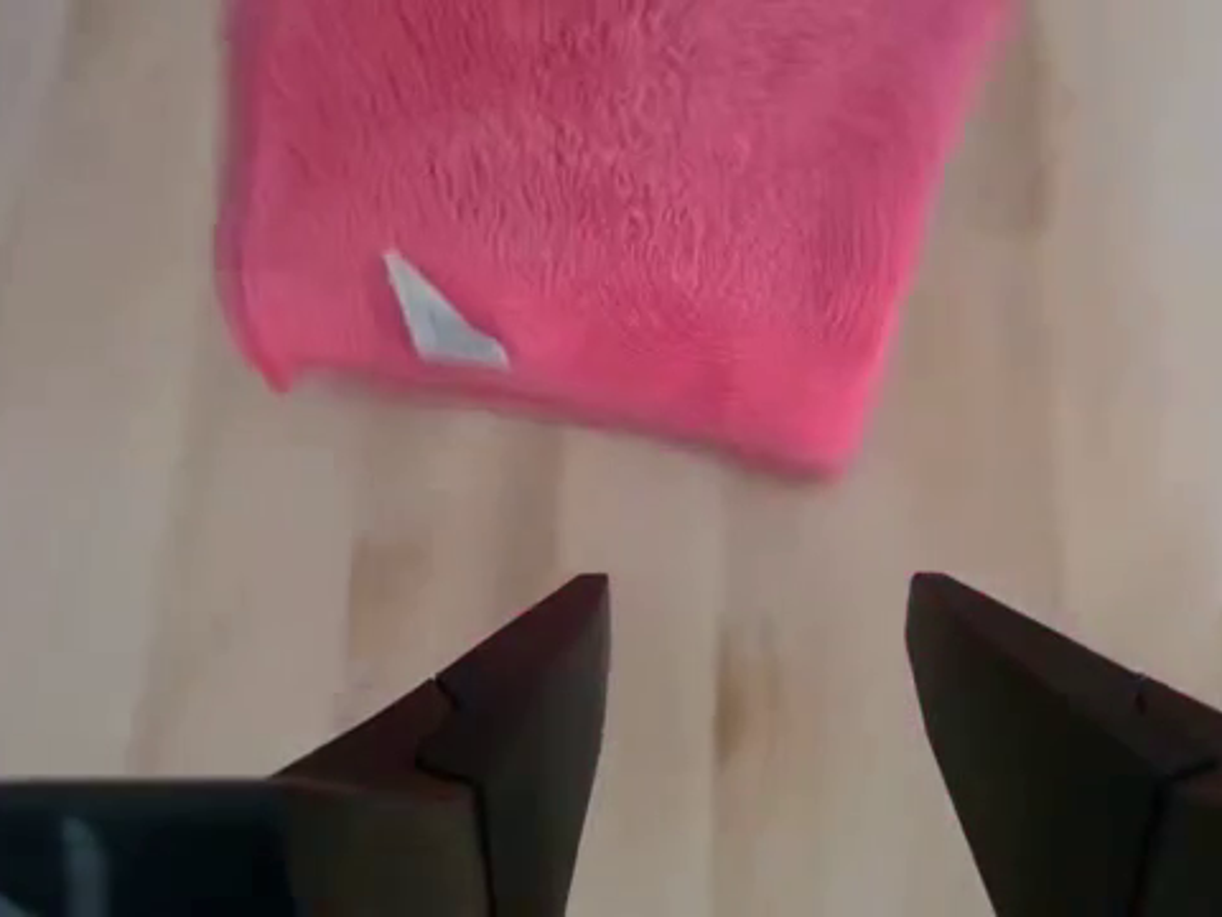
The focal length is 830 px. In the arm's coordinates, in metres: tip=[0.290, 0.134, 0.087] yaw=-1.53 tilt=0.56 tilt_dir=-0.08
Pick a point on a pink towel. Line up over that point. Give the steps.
Pink towel: pixel (625, 207)
Where the gripper would land: (705, 614)
Gap right in the picture ≈ -0.023 m
Gap up in the picture ≈ 0.106 m
Picture right, in the arm's axes = (cos(yaw), sin(yaw)) = (cos(-1.53), sin(-1.53)) = (0.041, -0.999)
Picture up, in the arm's axes = (-sin(yaw), cos(yaw)) = (0.999, 0.041)
Move = gap right · picture right + gap up · picture up = -0.023 · (0.041, -0.999) + 0.106 · (0.999, 0.041) = (0.105, 0.027) m
Target = tip + move = (0.290, 0.134) + (0.105, 0.027) = (0.395, 0.161) m
Length of the move = √(0.105² + 0.027²) = 0.108 m
Lined up before the move (within 0.02 m)? 0.108 ≥ 0.02, so no
